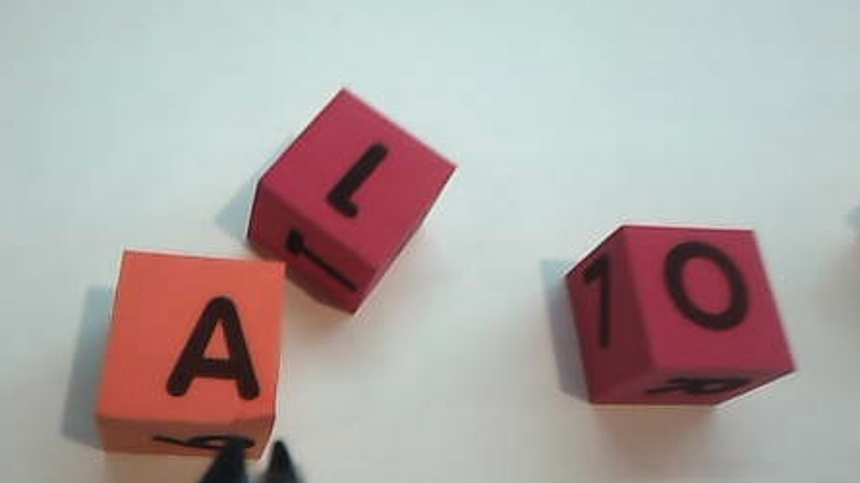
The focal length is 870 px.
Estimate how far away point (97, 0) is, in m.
0.39
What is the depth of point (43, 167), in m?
0.34
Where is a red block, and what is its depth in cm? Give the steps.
Location: (673, 304)
Edges: (578, 332), (772, 294)
Span in the image = √((772 - 578)² + (332 - 294)²) = 198 px
Actual span ≈ 6.8 cm
Depth = focal length × actual span / span in the image = 870 × 6.8 / 198 = 29.9 cm
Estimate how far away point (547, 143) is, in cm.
38.6
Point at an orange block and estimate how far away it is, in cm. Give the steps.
Location: (192, 362)
Edges: (184, 452), (197, 257)
Span in the image = √((197 - 184)² + (452 - 257)²) = 195 px
Actual span ≈ 6.1 cm
Depth = focal length × actual span / span in the image = 870 × 6.1 / 195 = 27.2 cm
